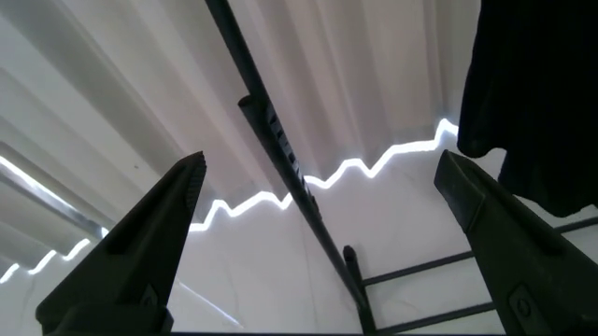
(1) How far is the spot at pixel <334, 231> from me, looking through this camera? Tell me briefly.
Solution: 104.6 cm.
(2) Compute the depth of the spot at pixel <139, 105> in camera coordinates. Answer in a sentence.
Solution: It's roughly 95.7 cm from the lens.
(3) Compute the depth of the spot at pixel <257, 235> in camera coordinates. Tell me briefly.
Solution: 112.4 cm, roughly.
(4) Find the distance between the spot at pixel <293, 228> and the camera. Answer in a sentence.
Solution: It's 109.9 cm away.
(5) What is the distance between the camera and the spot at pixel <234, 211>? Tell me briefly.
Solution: About 123.2 cm.
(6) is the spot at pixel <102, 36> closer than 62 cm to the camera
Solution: No.
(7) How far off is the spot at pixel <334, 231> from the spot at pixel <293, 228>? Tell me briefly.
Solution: Roughly 14.7 cm.
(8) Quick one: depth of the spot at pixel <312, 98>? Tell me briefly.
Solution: About 98.3 cm from the camera.
